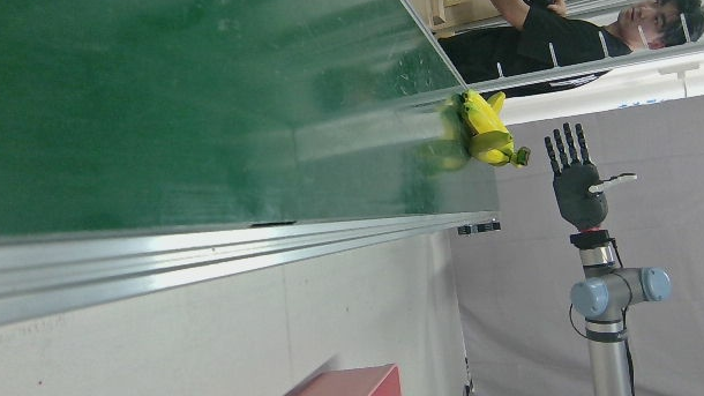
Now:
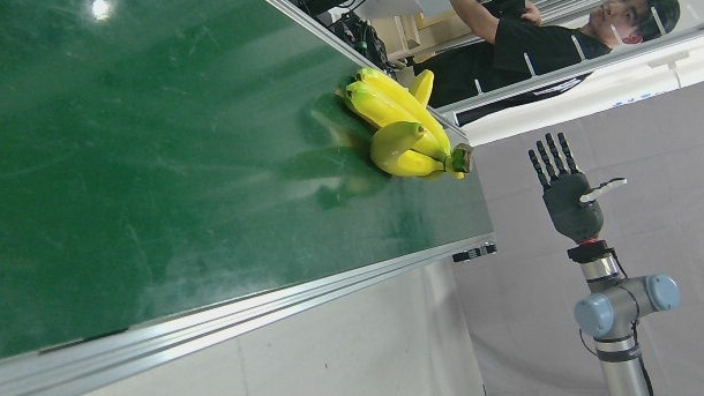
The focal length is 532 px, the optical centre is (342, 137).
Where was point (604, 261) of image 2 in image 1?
[603, 250]
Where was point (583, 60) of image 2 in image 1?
[605, 58]
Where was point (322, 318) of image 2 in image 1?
[346, 265]
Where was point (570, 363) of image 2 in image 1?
[551, 342]
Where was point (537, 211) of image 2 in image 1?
[540, 197]
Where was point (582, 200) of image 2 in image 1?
[590, 190]
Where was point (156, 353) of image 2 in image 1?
[310, 248]
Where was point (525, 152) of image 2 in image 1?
[541, 139]
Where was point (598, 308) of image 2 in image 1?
[594, 291]
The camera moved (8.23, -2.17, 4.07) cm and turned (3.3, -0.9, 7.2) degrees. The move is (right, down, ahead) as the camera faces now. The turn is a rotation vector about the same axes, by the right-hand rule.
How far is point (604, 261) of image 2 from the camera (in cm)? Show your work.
Match in image 1: (603, 250)
Lens distortion: small
Corrected for the turn = (603, 250) rotated by (-3.3, 0.9, -7.2) degrees = (631, 248)
Disparity in x = 631 − 604 = 27 px
Pixels from centre = 631 − 342 = 289 px
Depth = (focal length × move right − pixels from centre × move ahead) / disparity = (532 × 8.23 − 289 × 4.07) / 27 = (4378.36 − 1176.23) / 27 = 3202.13 / 27 = 118.6 cm
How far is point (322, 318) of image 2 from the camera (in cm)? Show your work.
Match in image 1: (346, 265)
Lens distortion: small
Corrected for the turn = (346, 265) rotated by (-3.3, 0.9, -7.2) degrees = (373, 296)
Disparity in x = 373 − 322 = 51 px
Pixels from centre = 373 − 342 = 31 px
Depth = (focal length × move right − pixels from centre × move ahead) / disparity = (532 × 8.23 − 31 × 4.07) / 51 = (4378.36 − 126.17) / 51 = 4252.19 / 51 = 83.4 cm
